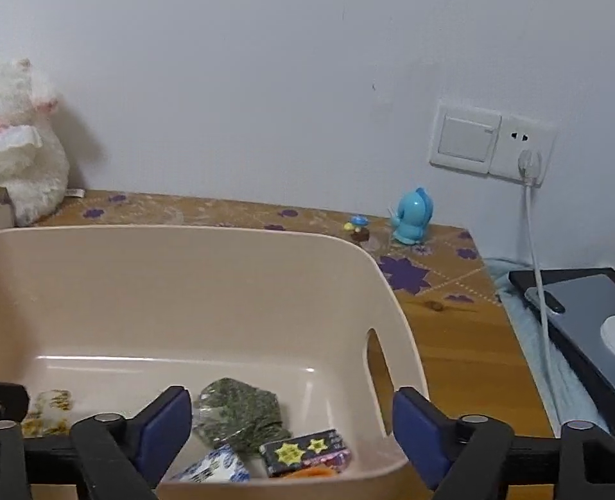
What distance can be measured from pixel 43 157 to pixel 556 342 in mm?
701

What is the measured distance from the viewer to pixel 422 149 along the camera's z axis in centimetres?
62.1

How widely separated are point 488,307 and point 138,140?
0.51 m

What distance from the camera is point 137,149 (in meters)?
0.64

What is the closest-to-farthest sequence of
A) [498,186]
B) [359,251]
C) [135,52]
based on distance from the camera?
[359,251] < [135,52] < [498,186]

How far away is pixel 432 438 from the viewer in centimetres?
10.3

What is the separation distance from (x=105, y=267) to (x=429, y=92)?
1.482 feet

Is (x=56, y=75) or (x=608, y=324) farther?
(x=56, y=75)

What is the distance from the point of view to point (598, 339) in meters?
0.51

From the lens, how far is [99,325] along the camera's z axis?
1.138 ft

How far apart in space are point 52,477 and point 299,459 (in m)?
0.22

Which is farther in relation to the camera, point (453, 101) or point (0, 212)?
point (453, 101)

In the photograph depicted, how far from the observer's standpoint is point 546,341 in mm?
501

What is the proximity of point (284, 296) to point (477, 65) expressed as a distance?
419mm

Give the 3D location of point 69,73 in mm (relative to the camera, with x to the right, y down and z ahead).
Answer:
(-333, -255, 587)

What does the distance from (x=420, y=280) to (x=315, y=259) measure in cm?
22.5

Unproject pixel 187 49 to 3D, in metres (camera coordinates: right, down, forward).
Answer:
(-0.154, -0.263, 0.572)

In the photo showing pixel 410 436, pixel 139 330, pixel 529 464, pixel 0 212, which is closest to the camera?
pixel 529 464

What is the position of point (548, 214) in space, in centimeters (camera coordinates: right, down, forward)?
(35.7, -5.7, 64.9)

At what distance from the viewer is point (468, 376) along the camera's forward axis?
0.39 m

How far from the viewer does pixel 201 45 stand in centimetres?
56.9

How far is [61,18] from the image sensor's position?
54.8 centimetres

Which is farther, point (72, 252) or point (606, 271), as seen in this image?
point (606, 271)
